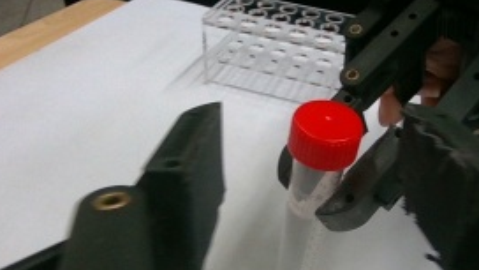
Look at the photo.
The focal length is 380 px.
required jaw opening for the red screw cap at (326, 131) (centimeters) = 2.0
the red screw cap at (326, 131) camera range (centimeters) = 11.0
